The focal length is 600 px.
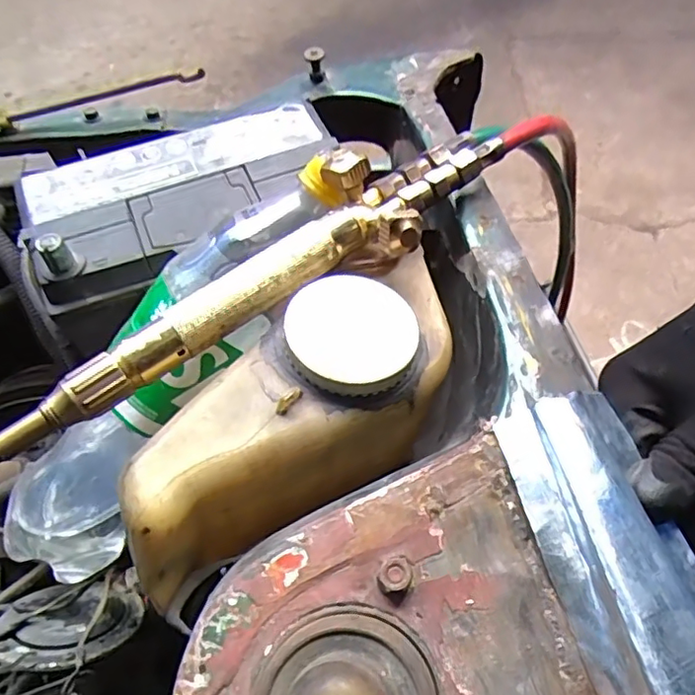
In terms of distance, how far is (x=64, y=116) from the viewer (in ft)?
1.69

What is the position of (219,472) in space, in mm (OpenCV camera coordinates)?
(-59, 59, 278)

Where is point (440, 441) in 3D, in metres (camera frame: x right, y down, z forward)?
(0.058, 0.059, 0.365)

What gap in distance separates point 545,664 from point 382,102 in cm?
41.6

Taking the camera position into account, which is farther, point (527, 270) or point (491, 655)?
point (527, 270)

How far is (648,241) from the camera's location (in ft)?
6.35

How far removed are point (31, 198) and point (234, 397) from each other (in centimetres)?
25.6

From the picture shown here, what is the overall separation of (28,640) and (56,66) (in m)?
2.50

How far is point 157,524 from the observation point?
0.26 m

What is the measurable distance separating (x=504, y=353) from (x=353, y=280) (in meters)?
0.09

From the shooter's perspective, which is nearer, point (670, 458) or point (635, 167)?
point (670, 458)

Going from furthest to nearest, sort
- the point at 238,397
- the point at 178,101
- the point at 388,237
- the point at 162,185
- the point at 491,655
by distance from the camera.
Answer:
the point at 178,101 → the point at 162,185 → the point at 388,237 → the point at 238,397 → the point at 491,655

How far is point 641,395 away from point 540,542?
90 mm

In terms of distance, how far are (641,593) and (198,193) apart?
37.7 centimetres

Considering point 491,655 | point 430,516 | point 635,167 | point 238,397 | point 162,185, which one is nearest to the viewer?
point 491,655

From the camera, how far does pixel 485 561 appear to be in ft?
0.84

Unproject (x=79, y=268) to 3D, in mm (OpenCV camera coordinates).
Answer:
(-174, -51, 405)

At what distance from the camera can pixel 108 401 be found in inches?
11.71

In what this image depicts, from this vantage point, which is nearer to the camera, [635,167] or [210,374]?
[210,374]

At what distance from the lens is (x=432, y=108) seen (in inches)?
18.32

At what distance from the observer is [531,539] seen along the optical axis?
0.26 m

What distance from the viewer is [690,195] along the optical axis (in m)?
2.10

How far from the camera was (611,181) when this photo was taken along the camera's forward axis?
211.0 centimetres
